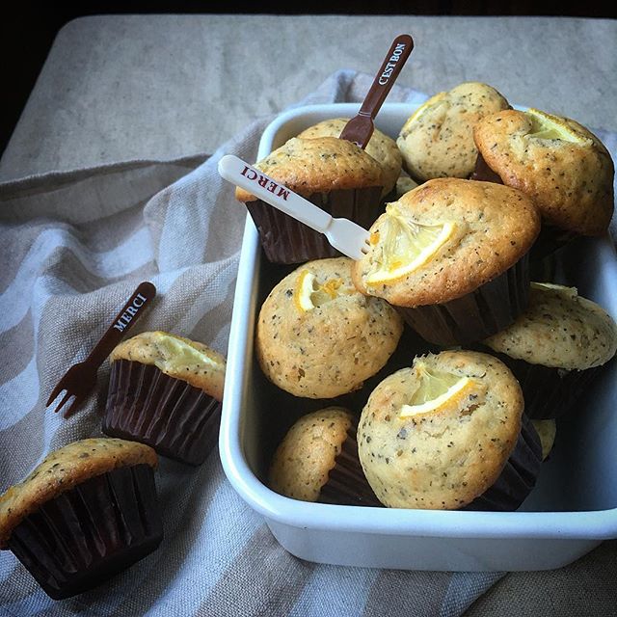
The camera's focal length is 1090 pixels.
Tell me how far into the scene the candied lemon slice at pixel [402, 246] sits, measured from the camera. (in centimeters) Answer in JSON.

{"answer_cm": 36.3}

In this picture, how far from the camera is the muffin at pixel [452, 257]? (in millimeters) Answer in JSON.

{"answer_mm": 351}

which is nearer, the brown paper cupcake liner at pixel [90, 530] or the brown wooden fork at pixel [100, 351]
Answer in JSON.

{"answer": "brown paper cupcake liner"}

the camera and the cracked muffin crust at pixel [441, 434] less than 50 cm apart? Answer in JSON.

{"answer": true}

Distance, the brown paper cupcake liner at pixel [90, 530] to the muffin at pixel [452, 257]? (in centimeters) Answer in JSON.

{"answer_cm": 15.9}

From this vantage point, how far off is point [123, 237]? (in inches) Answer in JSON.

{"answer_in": 21.4}

